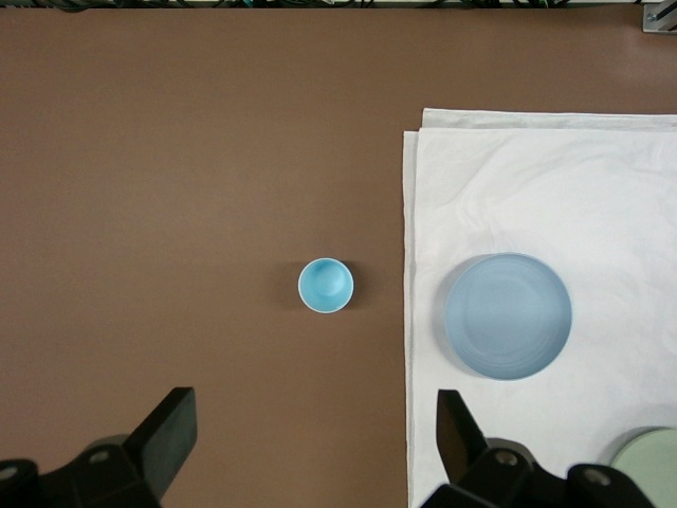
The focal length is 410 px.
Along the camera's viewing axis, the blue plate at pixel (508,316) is 0.642 metres out.
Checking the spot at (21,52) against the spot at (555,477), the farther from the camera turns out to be the spot at (21,52).
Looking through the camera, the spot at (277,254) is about 0.651 metres away.
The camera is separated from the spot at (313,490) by 0.664 metres.
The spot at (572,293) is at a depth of 0.645 metres.
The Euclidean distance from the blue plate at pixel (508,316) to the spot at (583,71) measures 0.400 metres.
